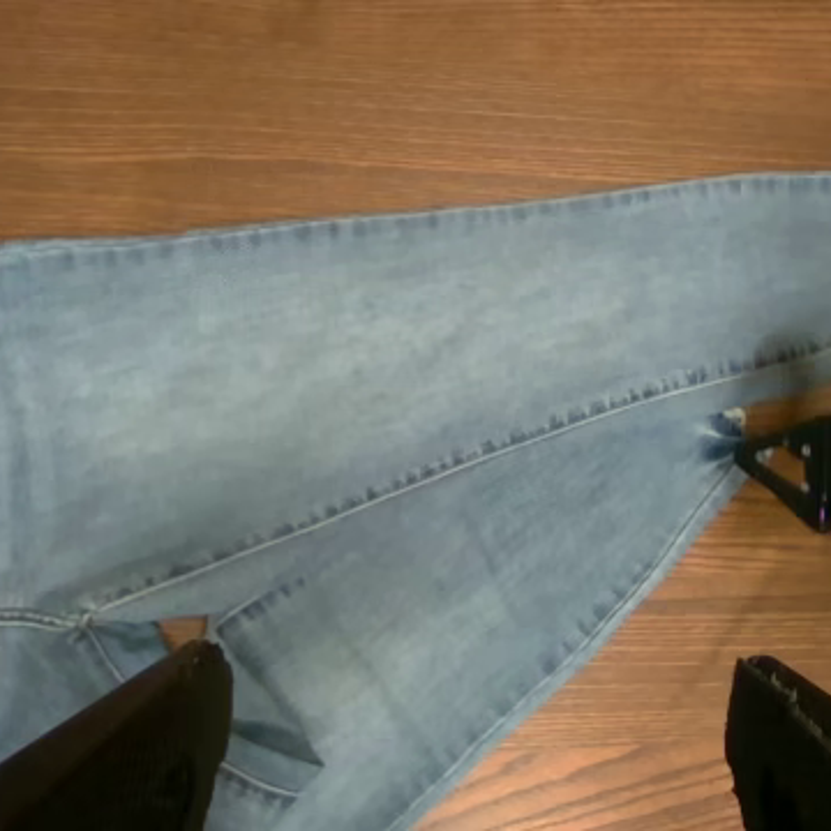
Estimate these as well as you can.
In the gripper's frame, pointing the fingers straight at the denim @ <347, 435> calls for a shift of 8.6 cm to the left and 14.4 cm down.
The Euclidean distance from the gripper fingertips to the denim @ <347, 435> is 38.3 cm.
